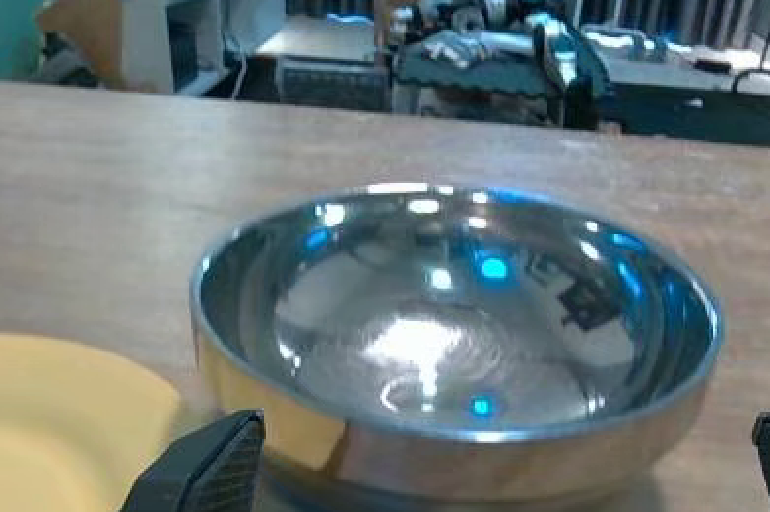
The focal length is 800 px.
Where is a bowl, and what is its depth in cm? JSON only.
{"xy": [467, 363], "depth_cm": 29.0}
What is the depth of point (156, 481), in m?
0.086
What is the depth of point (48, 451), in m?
0.256
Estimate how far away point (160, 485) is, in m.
0.085
